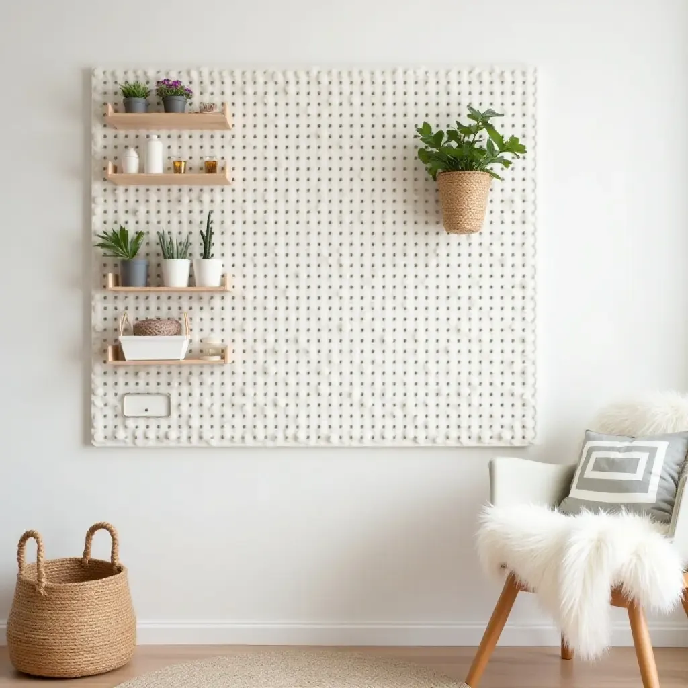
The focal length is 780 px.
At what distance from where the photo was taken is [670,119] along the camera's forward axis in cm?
259

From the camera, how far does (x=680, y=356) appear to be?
103 inches

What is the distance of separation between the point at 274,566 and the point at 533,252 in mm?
1350

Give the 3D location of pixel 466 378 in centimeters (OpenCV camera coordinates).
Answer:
(41, 11, 258)

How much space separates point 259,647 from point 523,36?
2.19 metres

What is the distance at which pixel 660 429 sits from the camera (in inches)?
89.9

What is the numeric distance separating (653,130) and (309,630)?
201 centimetres

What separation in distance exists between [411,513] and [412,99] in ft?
4.50

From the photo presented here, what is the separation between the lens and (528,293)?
2.57 m

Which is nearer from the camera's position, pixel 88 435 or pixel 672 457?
pixel 672 457

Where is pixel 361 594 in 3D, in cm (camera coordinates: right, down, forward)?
(6, 83, 259)

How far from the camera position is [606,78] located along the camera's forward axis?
8.51ft

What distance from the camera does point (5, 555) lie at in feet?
8.52

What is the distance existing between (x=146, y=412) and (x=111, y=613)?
0.63m

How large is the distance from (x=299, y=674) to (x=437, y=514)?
0.67m

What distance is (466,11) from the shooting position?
2.58 metres

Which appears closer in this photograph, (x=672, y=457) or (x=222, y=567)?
(x=672, y=457)

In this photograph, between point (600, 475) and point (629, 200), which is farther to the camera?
point (629, 200)

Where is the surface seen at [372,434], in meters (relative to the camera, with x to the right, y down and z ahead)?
(0.09, 0.30, 2.57)

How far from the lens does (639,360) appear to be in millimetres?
2609

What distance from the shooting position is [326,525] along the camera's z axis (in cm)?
260
